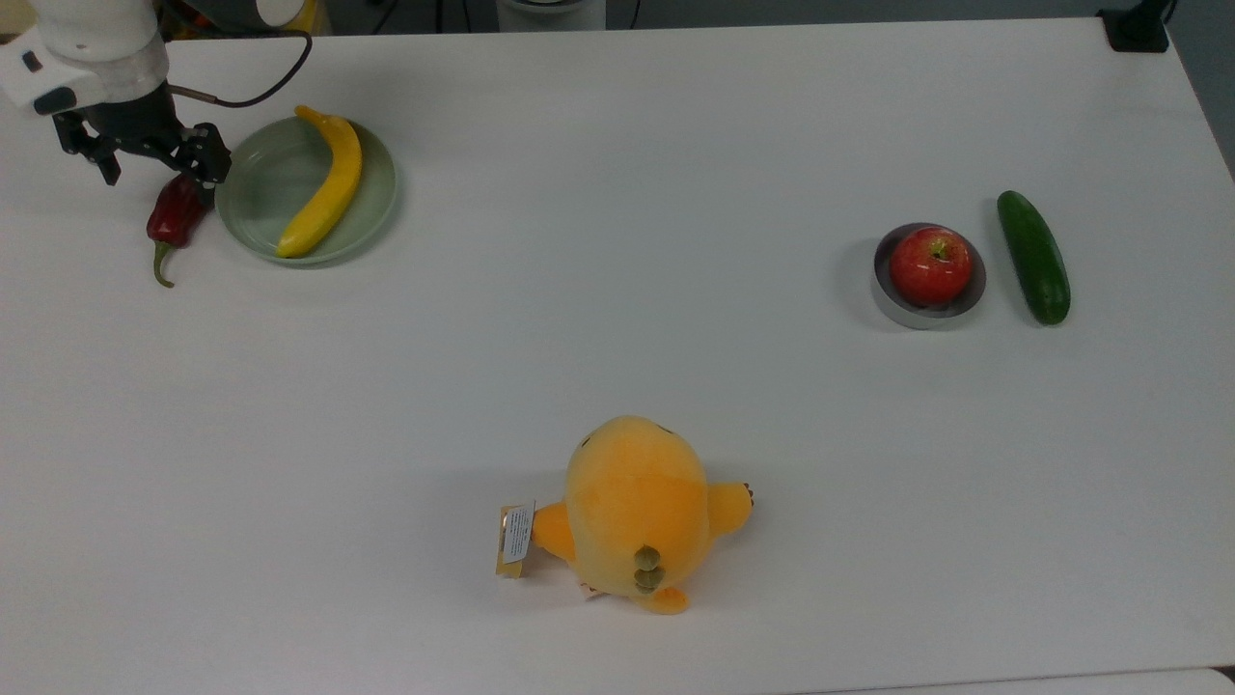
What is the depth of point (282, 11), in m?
0.694
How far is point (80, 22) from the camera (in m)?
0.653
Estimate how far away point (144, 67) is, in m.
0.717
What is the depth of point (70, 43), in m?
0.673
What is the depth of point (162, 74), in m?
0.745
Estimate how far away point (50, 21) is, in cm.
65.7
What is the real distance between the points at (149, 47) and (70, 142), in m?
0.187
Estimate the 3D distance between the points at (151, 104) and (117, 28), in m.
0.094
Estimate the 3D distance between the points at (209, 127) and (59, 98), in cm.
13.6
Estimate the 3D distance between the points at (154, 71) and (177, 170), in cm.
13.0
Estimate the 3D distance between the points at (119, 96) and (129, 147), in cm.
11.3
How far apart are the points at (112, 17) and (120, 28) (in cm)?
1.5
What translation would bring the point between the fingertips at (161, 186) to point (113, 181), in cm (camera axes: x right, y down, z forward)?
-4.3, -0.3, -1.3
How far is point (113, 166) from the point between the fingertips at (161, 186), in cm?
4.7
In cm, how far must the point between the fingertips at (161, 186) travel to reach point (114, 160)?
4.8
